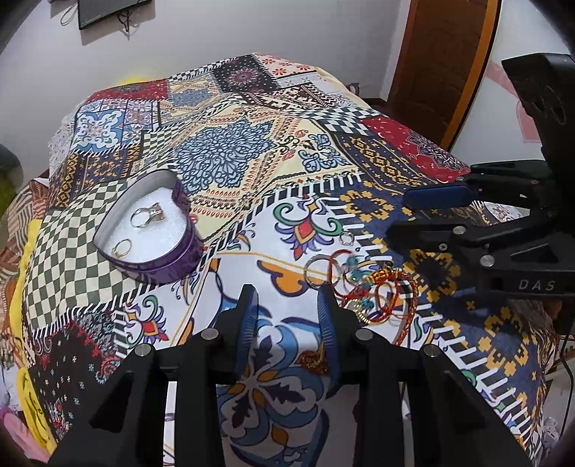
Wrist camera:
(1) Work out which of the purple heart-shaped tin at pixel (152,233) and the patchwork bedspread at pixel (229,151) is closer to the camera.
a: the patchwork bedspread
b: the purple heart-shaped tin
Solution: b
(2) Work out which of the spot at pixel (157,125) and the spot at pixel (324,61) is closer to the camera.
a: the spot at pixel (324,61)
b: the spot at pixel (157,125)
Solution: b
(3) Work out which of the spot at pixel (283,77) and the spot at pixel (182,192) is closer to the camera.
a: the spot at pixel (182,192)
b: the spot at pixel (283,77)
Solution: a
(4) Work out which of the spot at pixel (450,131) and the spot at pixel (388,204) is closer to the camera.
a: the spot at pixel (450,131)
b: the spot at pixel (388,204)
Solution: b
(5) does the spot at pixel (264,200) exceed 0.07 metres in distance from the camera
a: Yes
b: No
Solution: a
